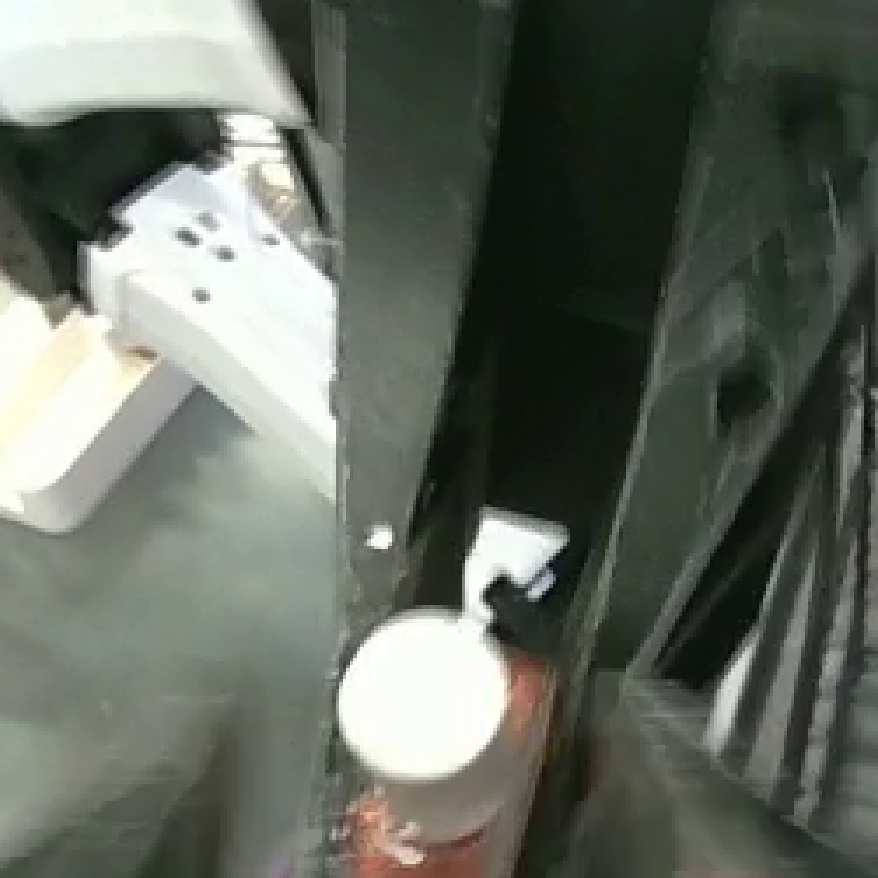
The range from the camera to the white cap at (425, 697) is 13 centimetres.
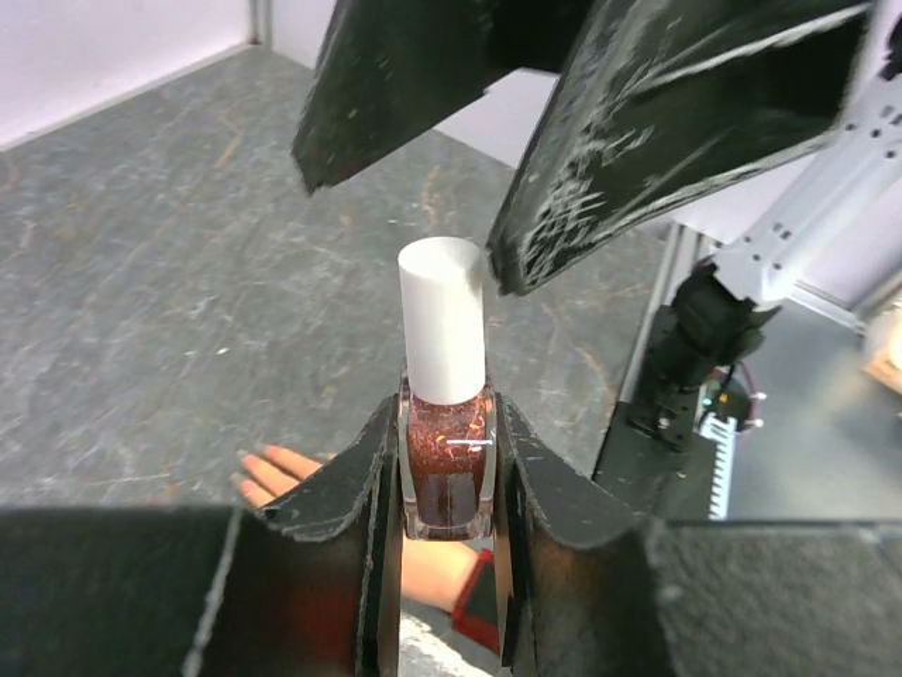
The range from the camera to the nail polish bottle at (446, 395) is 11 centimetres.
